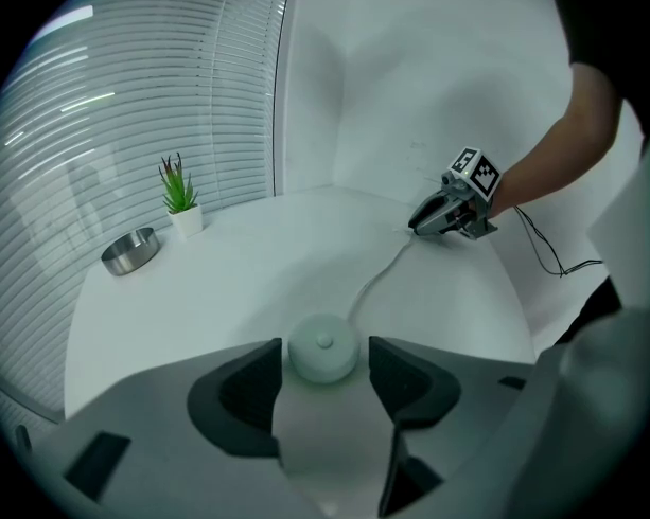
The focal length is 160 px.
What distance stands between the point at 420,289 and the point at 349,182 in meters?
0.552

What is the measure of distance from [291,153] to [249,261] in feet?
1.338

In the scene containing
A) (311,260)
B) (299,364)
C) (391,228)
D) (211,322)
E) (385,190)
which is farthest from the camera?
(385,190)

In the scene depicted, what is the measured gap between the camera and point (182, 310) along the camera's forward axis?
0.427 feet

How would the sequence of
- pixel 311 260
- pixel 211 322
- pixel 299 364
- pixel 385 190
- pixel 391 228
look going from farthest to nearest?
pixel 385 190
pixel 391 228
pixel 311 260
pixel 211 322
pixel 299 364

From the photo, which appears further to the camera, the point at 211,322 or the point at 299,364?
the point at 211,322

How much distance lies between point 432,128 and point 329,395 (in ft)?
2.143

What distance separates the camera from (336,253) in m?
0.235

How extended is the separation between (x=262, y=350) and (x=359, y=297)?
12.0 centimetres

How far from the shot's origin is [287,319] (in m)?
0.143

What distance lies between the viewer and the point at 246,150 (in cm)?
35.0

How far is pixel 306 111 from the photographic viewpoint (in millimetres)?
401

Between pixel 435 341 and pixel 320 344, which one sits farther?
pixel 435 341

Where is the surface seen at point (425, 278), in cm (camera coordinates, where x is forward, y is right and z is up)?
(20.4, 14.2, -2.6)

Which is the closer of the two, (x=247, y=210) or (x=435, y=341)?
(x=435, y=341)

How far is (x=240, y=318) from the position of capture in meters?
0.137

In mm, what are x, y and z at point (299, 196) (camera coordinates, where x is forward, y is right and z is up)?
(465, -77, 193)

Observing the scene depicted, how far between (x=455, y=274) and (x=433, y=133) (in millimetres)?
455

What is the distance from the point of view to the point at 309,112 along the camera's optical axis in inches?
16.06

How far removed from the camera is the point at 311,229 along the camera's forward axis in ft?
0.955

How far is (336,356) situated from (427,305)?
0.131m

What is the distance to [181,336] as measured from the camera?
110 mm

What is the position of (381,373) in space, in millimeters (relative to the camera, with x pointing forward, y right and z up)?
(75, 31, -63)
